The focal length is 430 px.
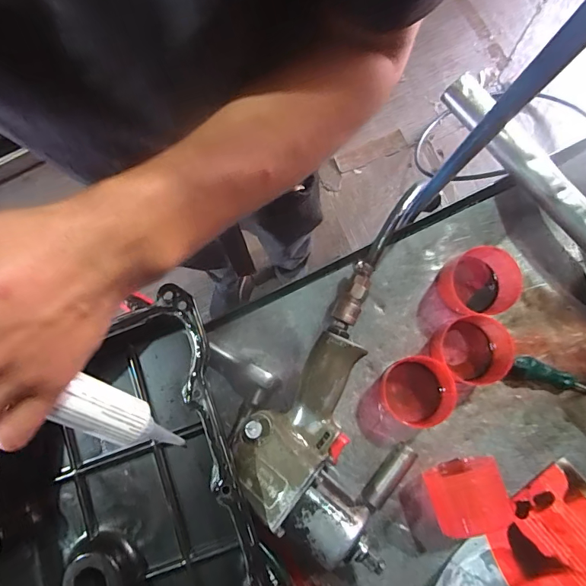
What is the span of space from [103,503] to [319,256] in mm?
1040

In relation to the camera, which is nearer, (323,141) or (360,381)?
(323,141)

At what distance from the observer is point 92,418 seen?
26.3 centimetres

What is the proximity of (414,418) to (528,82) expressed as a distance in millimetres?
336

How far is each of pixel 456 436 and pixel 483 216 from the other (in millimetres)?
230

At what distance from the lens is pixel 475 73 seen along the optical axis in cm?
143.0

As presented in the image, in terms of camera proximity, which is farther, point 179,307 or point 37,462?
point 37,462

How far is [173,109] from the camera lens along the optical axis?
27.2 centimetres

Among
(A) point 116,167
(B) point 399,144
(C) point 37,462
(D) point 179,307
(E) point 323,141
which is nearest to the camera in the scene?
(E) point 323,141

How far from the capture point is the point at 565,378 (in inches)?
16.60

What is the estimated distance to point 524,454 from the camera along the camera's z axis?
42.9 centimetres

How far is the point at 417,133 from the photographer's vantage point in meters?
1.374

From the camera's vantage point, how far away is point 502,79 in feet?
4.593

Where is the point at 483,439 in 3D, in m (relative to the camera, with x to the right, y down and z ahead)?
(0.192, 0.147, 0.436)

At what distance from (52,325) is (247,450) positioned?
0.765 ft

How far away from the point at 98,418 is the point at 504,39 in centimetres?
171.8

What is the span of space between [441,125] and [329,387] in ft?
3.938

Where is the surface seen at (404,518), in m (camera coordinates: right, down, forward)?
(0.108, 0.219, 0.421)

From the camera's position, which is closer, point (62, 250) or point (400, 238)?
point (62, 250)

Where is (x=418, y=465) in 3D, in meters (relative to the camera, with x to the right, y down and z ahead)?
(0.126, 0.172, 0.434)

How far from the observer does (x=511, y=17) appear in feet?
4.865

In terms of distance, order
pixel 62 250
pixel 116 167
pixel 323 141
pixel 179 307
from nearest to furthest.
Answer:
1. pixel 62 250
2. pixel 323 141
3. pixel 116 167
4. pixel 179 307

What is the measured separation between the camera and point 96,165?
34.0 cm
